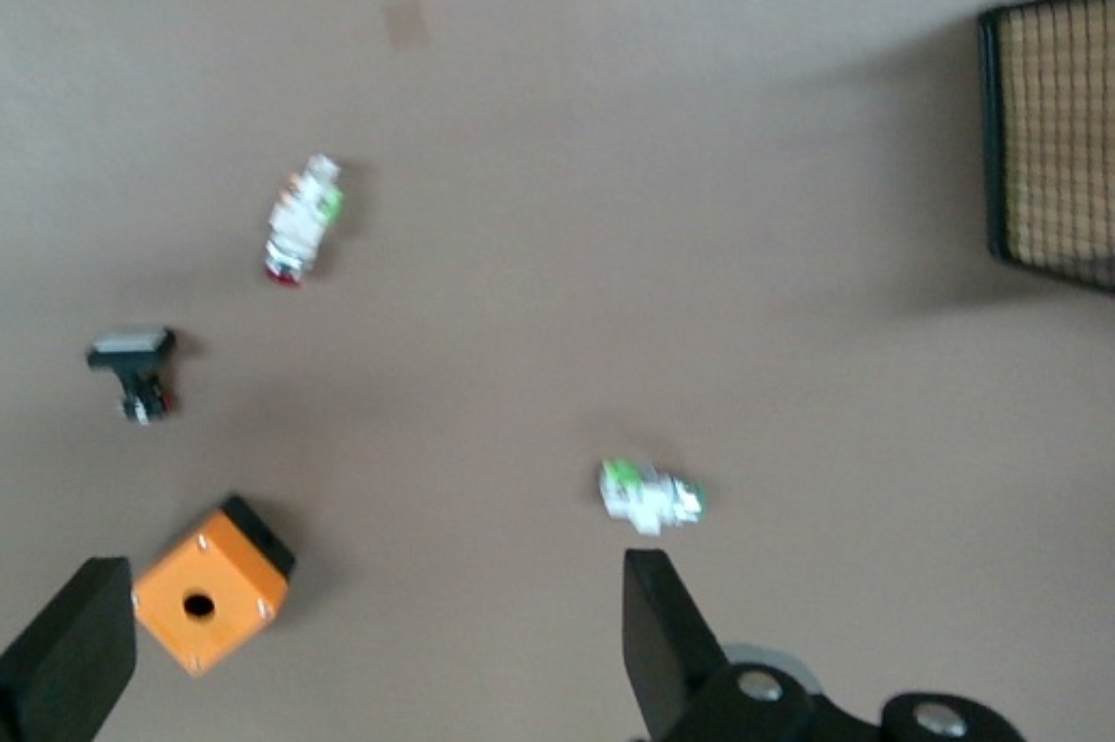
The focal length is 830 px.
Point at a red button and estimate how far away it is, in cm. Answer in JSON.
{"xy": [305, 217], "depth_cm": 51.2}
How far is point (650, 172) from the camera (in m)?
0.526
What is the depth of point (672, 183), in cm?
52.7
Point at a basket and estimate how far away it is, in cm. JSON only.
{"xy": [1056, 129], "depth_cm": 48.3}
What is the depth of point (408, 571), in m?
0.590
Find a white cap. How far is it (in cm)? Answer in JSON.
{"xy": [322, 170], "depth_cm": 52.3}
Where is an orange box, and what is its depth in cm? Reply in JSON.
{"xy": [211, 586], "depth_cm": 52.9}
